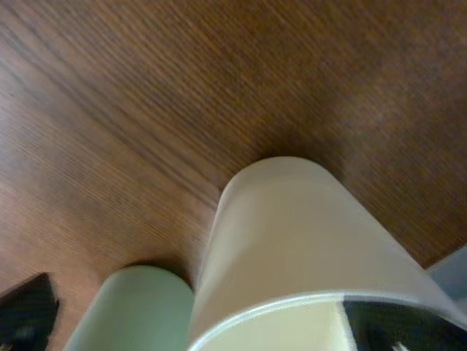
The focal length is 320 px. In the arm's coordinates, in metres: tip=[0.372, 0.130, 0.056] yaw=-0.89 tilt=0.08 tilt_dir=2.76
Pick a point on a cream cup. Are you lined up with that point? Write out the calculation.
Cream cup: at (300, 243)
Going straight down, the gripper lands at: (211, 184)
Gap right in the image: about 0.026 m
Gap up in the image: about 0.020 m, ignoring height (the point only appears below the landing spot because of the viewpoint)
Image right, in the arm's axes = (cos(yaw), sin(yaw)) = (cos(-0.89), sin(-0.89)) = (0.629, -0.777)
Image up, in the arm's axes = (-sin(yaw), cos(yaw)) = (0.777, 0.629)
Move = gap right * image right + gap up * image up = 0.026 * (0.629, -0.777) + 0.020 * (0.777, 0.629) = (0.032, -0.008) m
Target = tip + move = (0.372, 0.130) + (0.032, -0.008) = (0.404, 0.122) m
Length of the move = sqrt(0.032^2 + (-0.008)^2) = 0.033 m
Lined up (within 0.02 m)? 0.033 >= 0.02, so no
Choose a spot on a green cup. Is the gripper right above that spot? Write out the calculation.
Green cup: at (140, 307)
Going straight down, the gripper lands at: (211, 184)
Gap right in the image: about -0.033 m
Gap up in the image: about -0.058 m
Image right, in the arm's axes = (cos(yaw), sin(yaw)) = (cos(-0.89), sin(-0.89)) = (0.629, -0.777)
Image up, in the arm's axes = (-sin(yaw), cos(yaw)) = (0.777, 0.629)
Move = gap right * image right + gap up * image up = -0.033 * (0.629, -0.777) + (-0.058) * (0.777, 0.629) = (-0.066, -0.011) m
Target = tip + move = (0.372, 0.130) + (-0.066, -0.011) = (0.306, 0.119) m
Length of the move = sqrt((-0.066)^2 + (-0.011)^2) = 0.067 m
Lined up (within 0.02 m)? 0.067 >= 0.02, so no
